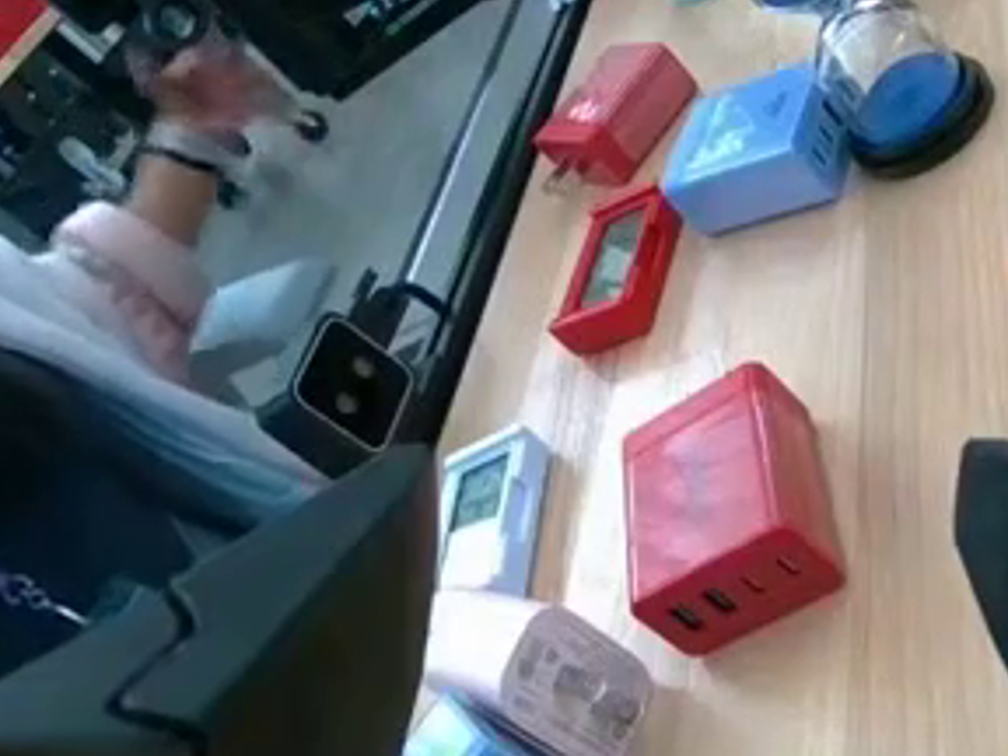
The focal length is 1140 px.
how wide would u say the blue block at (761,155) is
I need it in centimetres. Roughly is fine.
6 cm

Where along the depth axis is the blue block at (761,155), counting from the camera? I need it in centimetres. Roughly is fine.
35 cm

